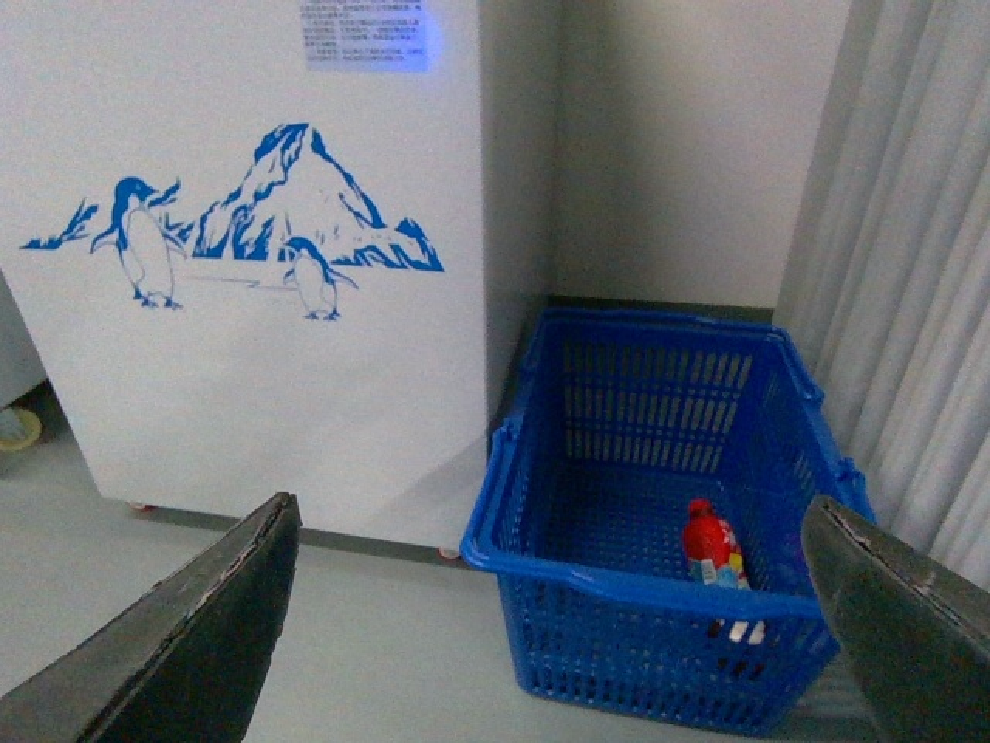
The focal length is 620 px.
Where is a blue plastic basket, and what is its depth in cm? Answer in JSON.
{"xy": [647, 410], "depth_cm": 87.3}
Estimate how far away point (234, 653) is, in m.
0.080
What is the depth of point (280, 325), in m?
0.605
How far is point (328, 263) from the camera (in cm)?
56.0
